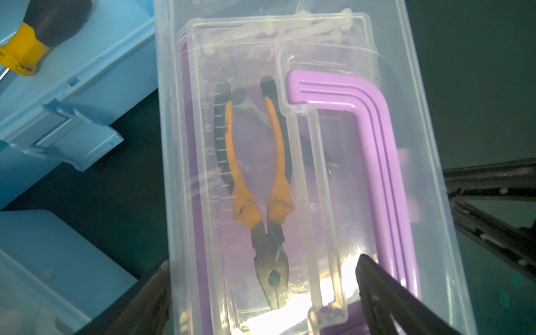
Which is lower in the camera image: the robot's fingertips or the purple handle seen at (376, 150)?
the robot's fingertips
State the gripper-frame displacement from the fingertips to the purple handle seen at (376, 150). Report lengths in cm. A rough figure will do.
right 6 centimeters / up 5 centimeters / forward 3 centimeters
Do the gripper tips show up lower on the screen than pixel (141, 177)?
yes
